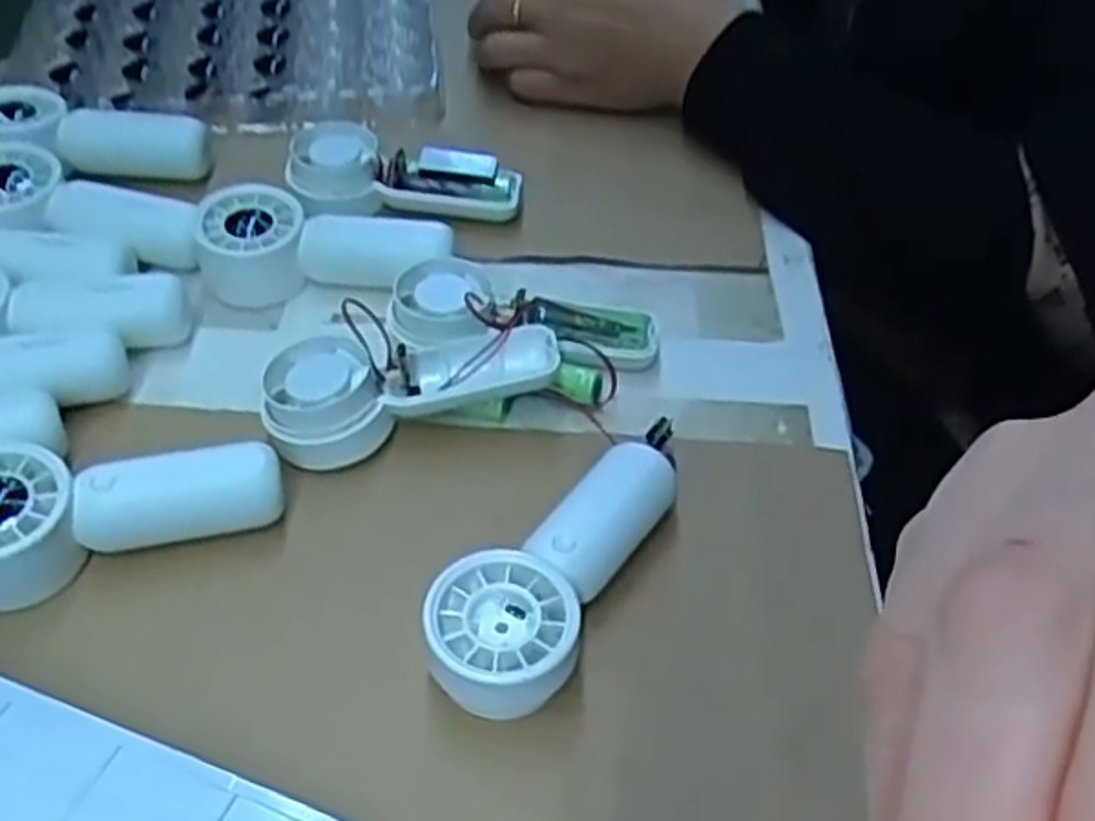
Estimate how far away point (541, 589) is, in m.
0.328
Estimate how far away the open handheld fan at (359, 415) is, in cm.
39.5
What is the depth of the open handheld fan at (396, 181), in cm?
49.5
